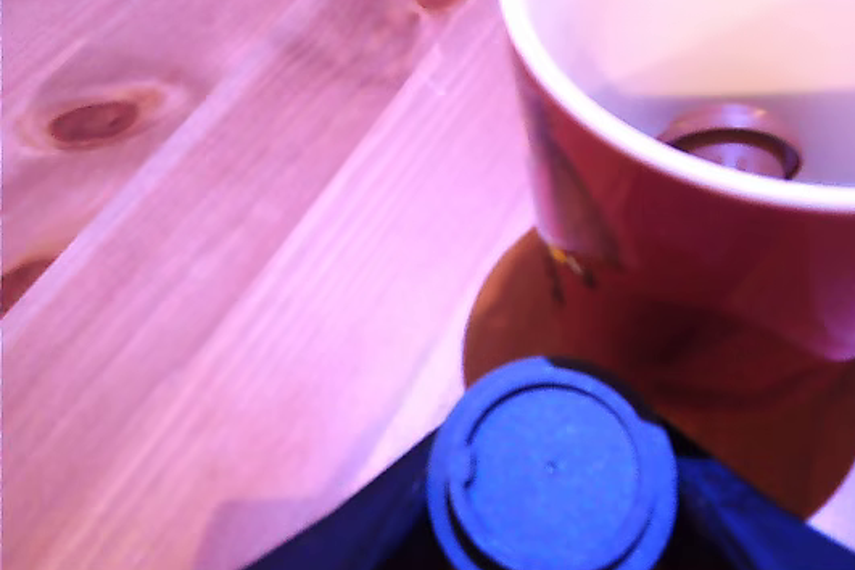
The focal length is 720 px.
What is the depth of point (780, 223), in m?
0.08
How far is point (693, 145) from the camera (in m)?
0.15
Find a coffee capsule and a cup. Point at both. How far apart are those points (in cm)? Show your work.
Coffee capsule: at (549, 482), depth: about 9.4 cm
Cup: at (757, 235), depth: about 8.4 cm
Difference across the image: about 3.9 cm
Depth difference = 9.4 - 8.4 = 1.0 cm
Total distance = sqrt(difference across the image^2 + depth difference^2) = sqrt(3.9^2 + 1.0^2) = 4.0 cm
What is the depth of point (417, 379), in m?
0.15
